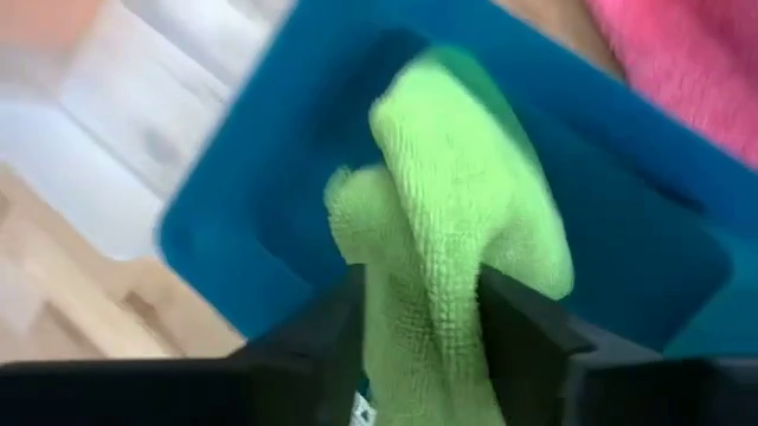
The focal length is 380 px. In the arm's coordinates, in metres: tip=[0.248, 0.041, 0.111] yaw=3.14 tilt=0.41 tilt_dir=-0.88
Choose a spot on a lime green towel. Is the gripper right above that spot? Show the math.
Lime green towel: at (450, 202)
Going straight down, the gripper lands at: (421, 279)
Error right in the picture ≈ 0.009 m
Error up in the picture ≈ 0.022 m
Picture right, in the arm's axes = (cos(yaw), sin(yaw)) = (cos(3.14), sin(3.14)) = (-1.000, 0.002)
Picture up, in the arm's axes = (-sin(yaw), cos(yaw)) = (-0.002, -1.000)
Move = error right × picture right + error up × picture up = 0.009 × (-1.000, 0.002) + 0.022 × (-0.002, -1.000) = (-0.009, -0.022) m
Goal = tip + move = (0.248, 0.041) + (-0.009, -0.022) = (0.239, 0.019) m
Length of the move = √((-0.009)² + (-0.022)²) = 0.024 m
Lined up (within 0.02 m)? 0.024 ≥ 0.02, so no
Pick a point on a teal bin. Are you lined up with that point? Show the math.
Teal bin: at (237, 202)
Going straight down, the gripper lands at: (421, 279)
Error right in the picture ≈ -0.131 m
Error up in the picture ≈ 0.020 m
Picture right, in the arm's axes = (cos(yaw), sin(yaw)) = (cos(3.14), sin(3.14)) = (-1.000, 0.002)
Picture up, in the arm's axes = (-sin(yaw), cos(yaw)) = (-0.002, -1.000)
Move = error right × picture right + error up × picture up = -0.131 × (-1.000, 0.002) + 0.020 × (-0.002, -1.000) = (0.131, -0.020) m
Goal = tip + move = (0.248, 0.041) + (0.131, -0.020) = (0.379, 0.021) m
Length of the move = √(0.131² + (-0.020)²) = 0.133 m
Lined up (within 0.02 m)? 0.133 ≥ 0.02, so no
